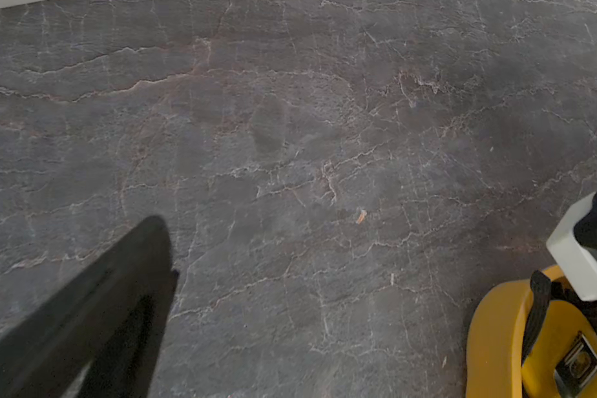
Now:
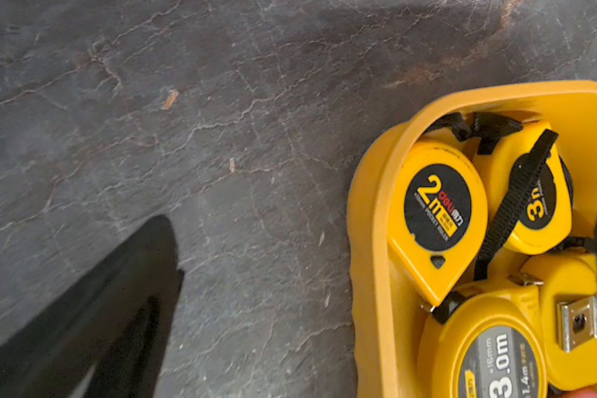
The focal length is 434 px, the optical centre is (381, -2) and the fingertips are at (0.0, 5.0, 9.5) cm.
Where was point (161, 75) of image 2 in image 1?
[358, 198]
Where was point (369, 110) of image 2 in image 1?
[485, 264]
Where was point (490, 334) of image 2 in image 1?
out of view
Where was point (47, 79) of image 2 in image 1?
[298, 183]
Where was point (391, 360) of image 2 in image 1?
out of view
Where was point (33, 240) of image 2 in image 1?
[275, 295]
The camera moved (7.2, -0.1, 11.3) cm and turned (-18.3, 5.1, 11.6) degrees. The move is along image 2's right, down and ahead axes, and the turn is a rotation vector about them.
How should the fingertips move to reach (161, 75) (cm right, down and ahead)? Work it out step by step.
Match in image 1: (358, 198)
Lens distortion: small
Corrected for the turn = (358, 198) rotated by (18.3, -5.1, -11.6) degrees = (347, 53)
Shift in x = 347 - 161 = 186 px
Pixels from centre = 347 - 381 = -34 px
Depth = (focal length * move right - pixels from centre * move ahead) / shift = (434 * 7.2 - (-34) * 11.3) / 186 = (3124.8 - (-384.2)) / 186 = 3509 / 186 = 18.9 cm
Right of the camera ≈ -9.7 cm
Down from the camera ≈ 3.1 cm
From the fingertips = (right, down, depth) - fingertips = (-9.7, 3.1, 18.9) - (0.0, 5.0, 9.5) = (-9.7, -1.9, 9.4) cm
Would the fingertips close on that exact spot? no
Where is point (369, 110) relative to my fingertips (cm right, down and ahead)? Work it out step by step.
Match in image 1: (485, 264)
Lens distortion: small
Corrected for the turn = (485, 264) rotated by (18.3, -5.1, -11.6) degrees = (466, 79)
Shift in x = 466 - 369 = 97 px
Pixels from centre = 466 - 381 = 85 px
Depth = (focal length * move right - pixels from centre * move ahead) / shift = (434 * 7.2 - 85 * 11.3) / 97 = (3124.8 - 960.5) / 97 = 2164.3 / 97 = 22.3 cm
Right of the camera ≈ -0.6 cm
Down from the camera ≈ 5.4 cm
From the fingertips = (right, down, depth) - fingertips = (-0.6, 5.4, 22.3) - (0.0, 5.0, 9.5) = (-0.6, 0.4, 12.8) cm
Would the fingertips close on that exact spot? no
